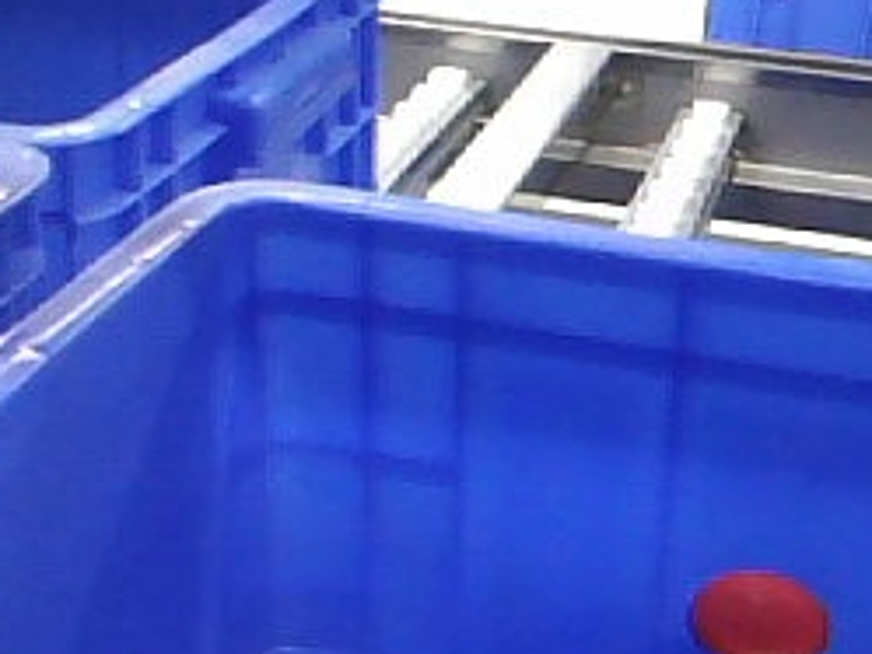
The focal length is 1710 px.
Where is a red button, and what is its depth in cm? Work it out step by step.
Pixel: (754, 620)
Edge pixels: (691, 622), (828, 622)
Size in the image = 828 − 691 = 137 px
Actual size ≈ 3.6 cm
Distance from the camera = focal length × actual size ÷ size in the image = 1710 × 3.6 ÷ 137 = 44.9 cm
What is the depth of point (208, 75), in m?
0.570
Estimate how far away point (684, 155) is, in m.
1.012
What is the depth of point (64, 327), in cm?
40.5
